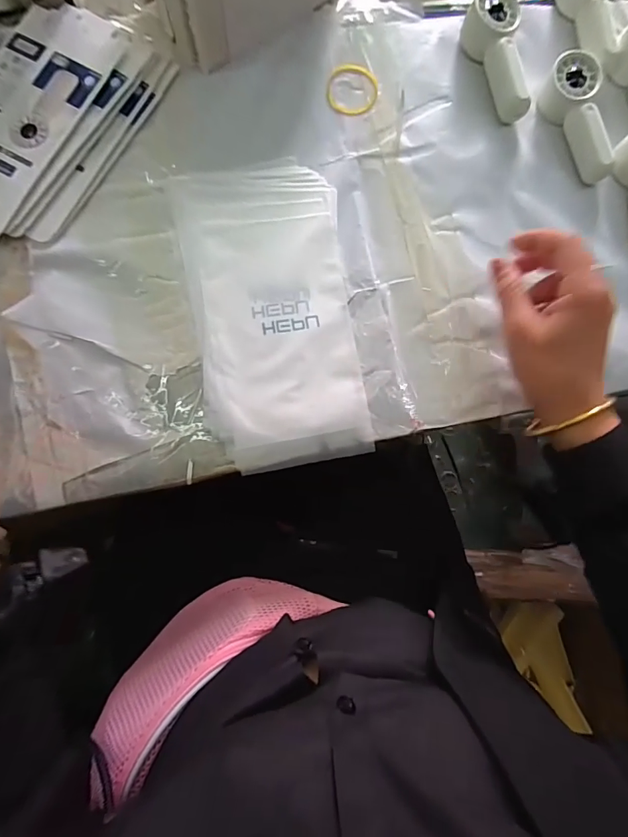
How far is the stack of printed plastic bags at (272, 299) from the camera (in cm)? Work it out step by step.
Opposite edges: (246, 168), (296, 464)
Actual span ≈ 25.0 cm
Apparent span = √((296 - 246)² + (464 - 168)²) = 300 px
Focal length ≈ 430 px
Depth = focal length · actual span / apparent span = 430 · 25.0 / 300 = 35.8 cm
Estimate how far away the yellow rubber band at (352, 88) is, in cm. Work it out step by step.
Opposite edges: (325, 90), (379, 90)
Actual span ≈ 4.9 cm
Apparent span = 379 - 325 = 54 px
Depth = focal length · actual span / apparent span = 430 · 4.9 / 54 = 39.0 cm
